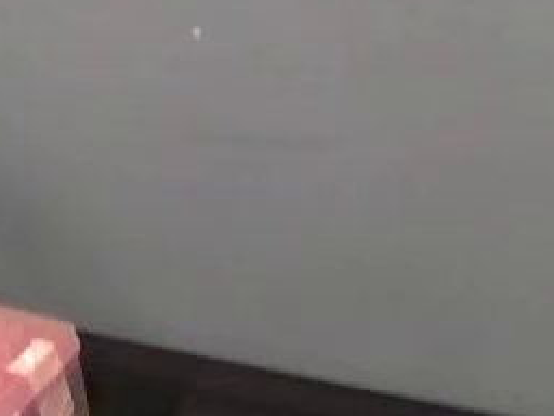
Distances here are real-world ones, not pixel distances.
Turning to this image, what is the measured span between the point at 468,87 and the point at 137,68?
267 mm

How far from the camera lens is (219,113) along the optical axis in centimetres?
68.6

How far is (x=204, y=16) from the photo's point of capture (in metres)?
0.64

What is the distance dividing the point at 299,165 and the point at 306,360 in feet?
0.69

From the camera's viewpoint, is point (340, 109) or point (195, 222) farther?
point (195, 222)

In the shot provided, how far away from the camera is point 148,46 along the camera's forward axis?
67.5 cm

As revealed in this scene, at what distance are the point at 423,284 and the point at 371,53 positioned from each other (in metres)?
0.20

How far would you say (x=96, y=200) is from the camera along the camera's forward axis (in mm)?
784

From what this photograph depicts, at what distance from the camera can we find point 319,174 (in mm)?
682

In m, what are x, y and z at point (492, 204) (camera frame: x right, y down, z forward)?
(0.163, -0.003, 0.639)

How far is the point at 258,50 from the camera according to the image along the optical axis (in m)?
0.64

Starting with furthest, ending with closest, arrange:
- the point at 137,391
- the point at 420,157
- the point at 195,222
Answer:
the point at 195,222, the point at 420,157, the point at 137,391

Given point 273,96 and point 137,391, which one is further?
point 273,96

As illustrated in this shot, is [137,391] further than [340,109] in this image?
No

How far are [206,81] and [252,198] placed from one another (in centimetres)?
10.8

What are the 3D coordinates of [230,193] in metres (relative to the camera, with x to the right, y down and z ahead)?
(-0.039, -0.013, 0.724)

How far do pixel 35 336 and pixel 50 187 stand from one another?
0.45 meters

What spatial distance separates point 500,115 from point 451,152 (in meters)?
0.05

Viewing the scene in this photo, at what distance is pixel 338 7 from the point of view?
0.60 m

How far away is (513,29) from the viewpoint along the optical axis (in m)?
0.56

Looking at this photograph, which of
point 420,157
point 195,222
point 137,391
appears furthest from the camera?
point 195,222

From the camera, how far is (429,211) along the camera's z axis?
66.2 centimetres

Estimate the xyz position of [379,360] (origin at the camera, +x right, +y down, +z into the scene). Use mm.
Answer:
(92, 135, 766)
